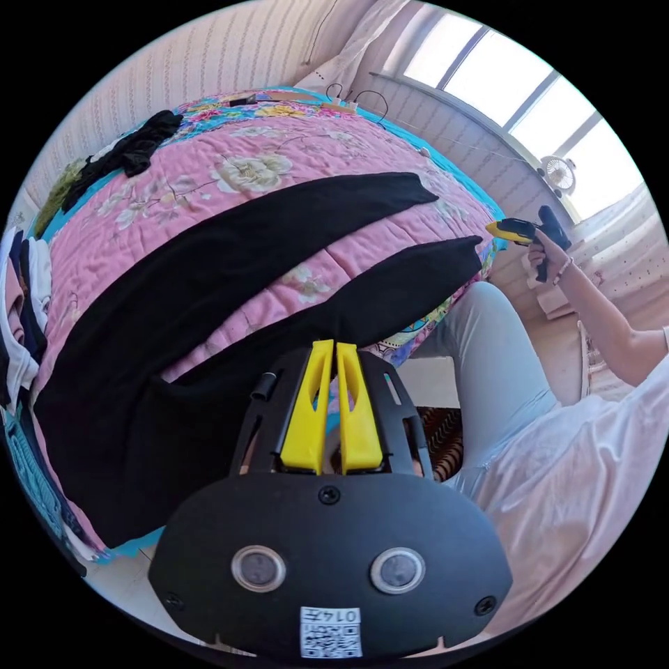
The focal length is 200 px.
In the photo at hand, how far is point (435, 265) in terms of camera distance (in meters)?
0.363

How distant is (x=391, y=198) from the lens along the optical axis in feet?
1.265

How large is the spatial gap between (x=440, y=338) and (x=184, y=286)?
24.00 inches

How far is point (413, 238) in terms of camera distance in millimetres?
374

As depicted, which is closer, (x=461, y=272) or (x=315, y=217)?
(x=315, y=217)

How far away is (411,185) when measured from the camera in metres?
0.440

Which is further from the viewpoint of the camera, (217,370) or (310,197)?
(310,197)

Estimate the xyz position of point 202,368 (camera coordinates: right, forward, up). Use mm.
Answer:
(-166, 209, -34)

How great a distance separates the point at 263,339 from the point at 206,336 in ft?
0.257

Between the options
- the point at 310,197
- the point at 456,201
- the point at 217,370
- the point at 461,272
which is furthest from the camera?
the point at 456,201

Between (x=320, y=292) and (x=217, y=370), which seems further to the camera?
(x=320, y=292)

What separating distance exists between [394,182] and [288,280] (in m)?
0.432

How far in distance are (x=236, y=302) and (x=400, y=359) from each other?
310mm

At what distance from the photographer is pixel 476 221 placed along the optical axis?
511 millimetres

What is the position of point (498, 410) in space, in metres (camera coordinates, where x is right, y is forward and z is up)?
(0.309, 0.283, -0.130)

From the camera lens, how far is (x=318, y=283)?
0.290 m

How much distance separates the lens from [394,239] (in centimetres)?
35.8

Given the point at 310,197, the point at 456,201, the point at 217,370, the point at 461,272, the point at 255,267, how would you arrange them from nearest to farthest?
the point at 217,370 < the point at 255,267 < the point at 310,197 < the point at 461,272 < the point at 456,201

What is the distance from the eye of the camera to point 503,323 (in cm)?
36.4

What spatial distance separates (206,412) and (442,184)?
0.962m

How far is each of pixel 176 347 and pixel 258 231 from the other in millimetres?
217

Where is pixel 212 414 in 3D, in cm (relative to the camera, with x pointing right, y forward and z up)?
(-14.8, 19.7, -8.7)

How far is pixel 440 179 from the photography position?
0.557 metres
